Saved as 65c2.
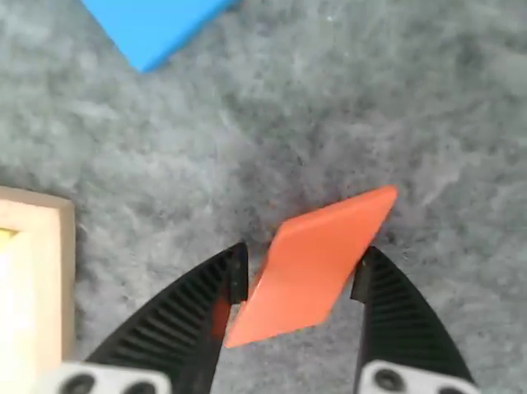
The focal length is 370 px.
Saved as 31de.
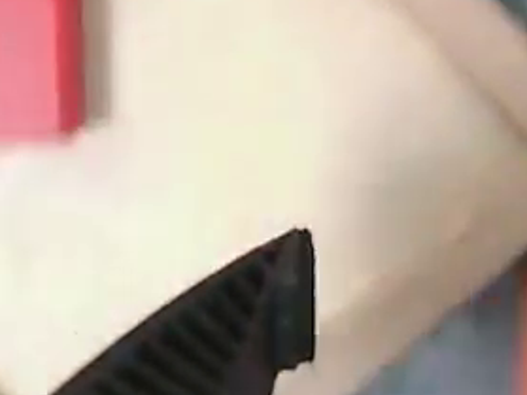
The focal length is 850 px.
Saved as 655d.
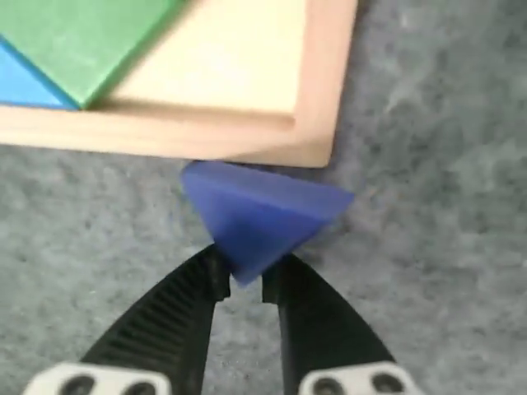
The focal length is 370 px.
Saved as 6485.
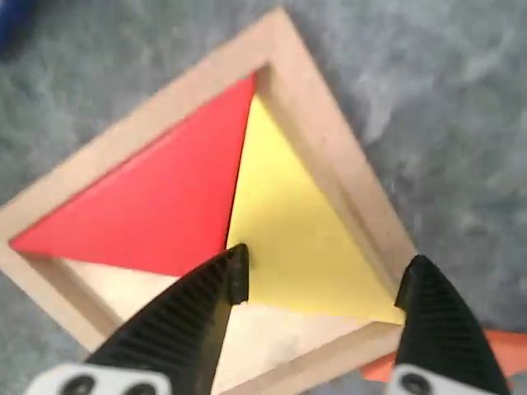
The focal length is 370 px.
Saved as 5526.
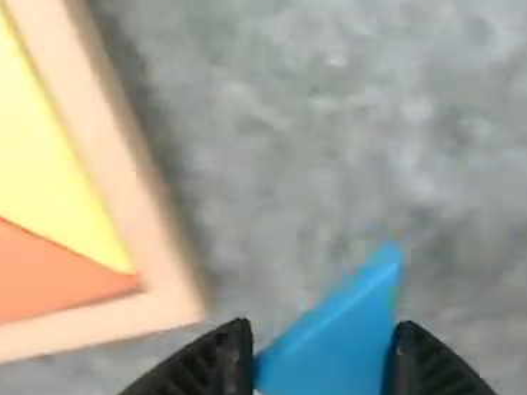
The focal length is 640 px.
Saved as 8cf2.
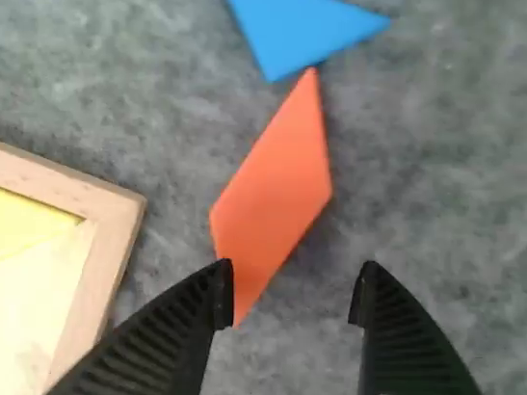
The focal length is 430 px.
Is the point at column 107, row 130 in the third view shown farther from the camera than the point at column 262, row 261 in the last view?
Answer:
no
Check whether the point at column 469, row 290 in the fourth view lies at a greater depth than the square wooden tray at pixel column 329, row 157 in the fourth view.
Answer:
yes
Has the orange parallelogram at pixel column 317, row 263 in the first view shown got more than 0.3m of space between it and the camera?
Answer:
no
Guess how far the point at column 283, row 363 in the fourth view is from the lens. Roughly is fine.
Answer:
about 0.15m
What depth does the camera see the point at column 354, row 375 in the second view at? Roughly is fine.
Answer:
about 0.15m
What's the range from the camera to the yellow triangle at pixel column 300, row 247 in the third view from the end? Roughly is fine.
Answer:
about 0.13m
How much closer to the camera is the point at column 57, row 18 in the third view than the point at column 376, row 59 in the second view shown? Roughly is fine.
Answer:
0.05m
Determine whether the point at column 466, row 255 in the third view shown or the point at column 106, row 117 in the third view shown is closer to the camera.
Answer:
the point at column 106, row 117 in the third view shown
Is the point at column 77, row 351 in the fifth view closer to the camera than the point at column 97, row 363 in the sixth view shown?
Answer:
no
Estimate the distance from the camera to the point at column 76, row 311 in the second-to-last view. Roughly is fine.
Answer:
about 0.14m
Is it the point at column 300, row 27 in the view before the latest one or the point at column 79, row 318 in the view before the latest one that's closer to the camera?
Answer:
the point at column 300, row 27 in the view before the latest one
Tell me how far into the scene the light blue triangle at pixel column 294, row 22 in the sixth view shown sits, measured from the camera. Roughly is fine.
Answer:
about 0.11m
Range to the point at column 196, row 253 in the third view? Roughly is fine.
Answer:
about 0.12m
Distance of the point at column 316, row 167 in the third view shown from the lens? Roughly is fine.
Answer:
about 0.10m
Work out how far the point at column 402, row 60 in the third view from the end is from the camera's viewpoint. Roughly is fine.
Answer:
about 0.11m
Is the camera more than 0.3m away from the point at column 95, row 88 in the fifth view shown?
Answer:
no
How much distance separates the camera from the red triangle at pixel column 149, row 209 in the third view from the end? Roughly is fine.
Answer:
about 0.12m
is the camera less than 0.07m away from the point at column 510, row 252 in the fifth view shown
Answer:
no
